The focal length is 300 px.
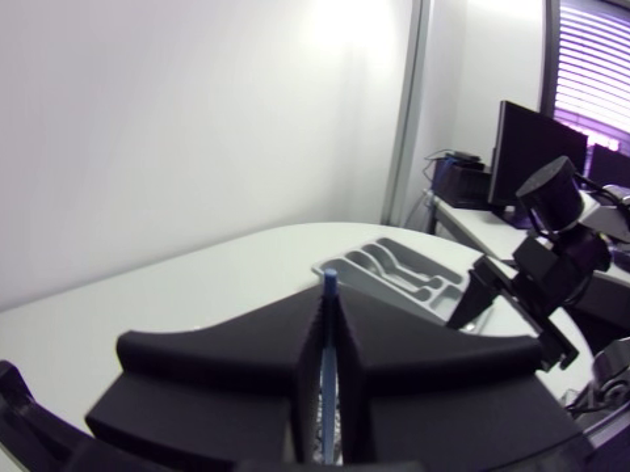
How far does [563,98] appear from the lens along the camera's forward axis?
136.5 cm

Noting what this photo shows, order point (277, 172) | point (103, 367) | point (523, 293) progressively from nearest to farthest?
point (523, 293), point (103, 367), point (277, 172)

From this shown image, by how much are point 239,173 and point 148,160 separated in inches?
10.49

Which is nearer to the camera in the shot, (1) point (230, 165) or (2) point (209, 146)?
(2) point (209, 146)

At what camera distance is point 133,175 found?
1.849 ft

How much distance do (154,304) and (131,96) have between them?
433 millimetres

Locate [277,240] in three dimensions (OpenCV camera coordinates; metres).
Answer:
(-0.108, 0.014, 0.856)

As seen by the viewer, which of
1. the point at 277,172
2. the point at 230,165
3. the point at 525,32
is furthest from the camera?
the point at 525,32

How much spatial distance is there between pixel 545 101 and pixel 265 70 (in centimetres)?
192.3

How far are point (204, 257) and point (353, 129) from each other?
72.3 centimetres

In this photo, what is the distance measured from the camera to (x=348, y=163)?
113.0 cm

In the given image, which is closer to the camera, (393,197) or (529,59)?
(393,197)

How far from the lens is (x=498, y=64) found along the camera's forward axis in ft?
5.12

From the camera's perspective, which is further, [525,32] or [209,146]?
[525,32]

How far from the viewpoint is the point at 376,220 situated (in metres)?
1.47

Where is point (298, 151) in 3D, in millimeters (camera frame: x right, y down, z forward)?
(-53, -268, 916)

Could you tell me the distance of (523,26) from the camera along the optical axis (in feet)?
4.30

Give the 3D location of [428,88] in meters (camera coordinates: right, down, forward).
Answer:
(0.643, -0.833, 1.452)

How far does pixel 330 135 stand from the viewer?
99.6cm

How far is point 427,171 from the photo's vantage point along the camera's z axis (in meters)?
1.59

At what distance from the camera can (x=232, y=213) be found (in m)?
0.82

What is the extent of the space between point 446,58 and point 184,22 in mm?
1681

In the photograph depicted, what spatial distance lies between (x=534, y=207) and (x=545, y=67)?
2.08 meters
